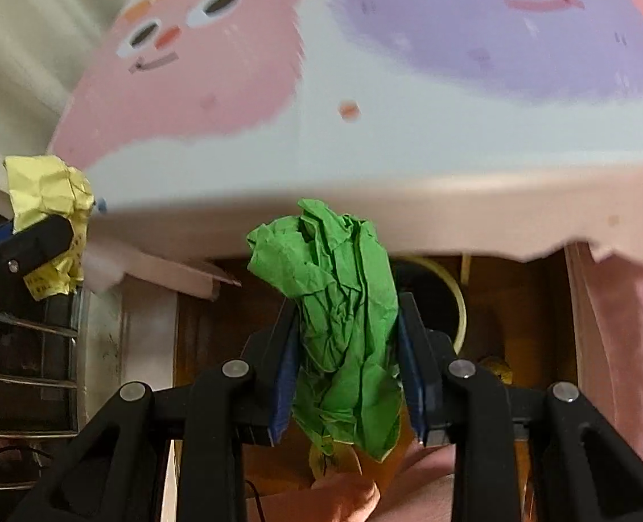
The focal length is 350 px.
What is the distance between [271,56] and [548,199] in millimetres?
232

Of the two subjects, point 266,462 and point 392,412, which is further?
point 266,462

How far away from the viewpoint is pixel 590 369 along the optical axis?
1.271ft

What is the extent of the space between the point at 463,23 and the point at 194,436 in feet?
0.952

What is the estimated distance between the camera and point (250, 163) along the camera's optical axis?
221 millimetres

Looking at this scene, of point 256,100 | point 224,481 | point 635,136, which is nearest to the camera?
point 224,481

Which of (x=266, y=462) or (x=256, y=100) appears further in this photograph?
(x=266, y=462)

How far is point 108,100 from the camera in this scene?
30.3 centimetres

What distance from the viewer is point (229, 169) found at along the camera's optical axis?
0.739ft

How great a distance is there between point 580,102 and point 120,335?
0.861m

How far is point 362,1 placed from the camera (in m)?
0.236

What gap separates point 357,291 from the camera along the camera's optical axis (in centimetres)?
10.1

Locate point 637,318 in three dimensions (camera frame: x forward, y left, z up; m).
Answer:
(0.277, -0.358, -0.087)

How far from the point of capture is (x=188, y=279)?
759mm

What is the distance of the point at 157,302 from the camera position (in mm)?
818

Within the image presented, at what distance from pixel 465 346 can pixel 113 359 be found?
79.8 centimetres

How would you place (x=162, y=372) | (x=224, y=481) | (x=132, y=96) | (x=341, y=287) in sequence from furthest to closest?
1. (x=162, y=372)
2. (x=132, y=96)
3. (x=341, y=287)
4. (x=224, y=481)

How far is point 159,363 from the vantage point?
2.607 ft

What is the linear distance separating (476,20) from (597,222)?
0.587ft

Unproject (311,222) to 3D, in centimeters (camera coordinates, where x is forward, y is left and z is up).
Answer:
(10.9, 0.3, 1.2)

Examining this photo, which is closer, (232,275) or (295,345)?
(295,345)

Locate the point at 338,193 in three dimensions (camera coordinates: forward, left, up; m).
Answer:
(0.200, -0.010, 0.039)

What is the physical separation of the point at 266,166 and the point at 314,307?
141mm
